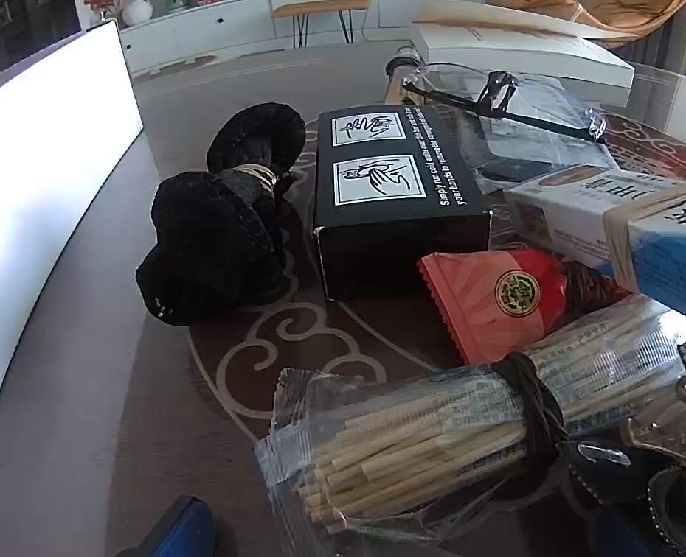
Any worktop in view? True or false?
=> True
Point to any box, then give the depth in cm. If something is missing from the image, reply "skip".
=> [392, 201], 14.9 centimetres
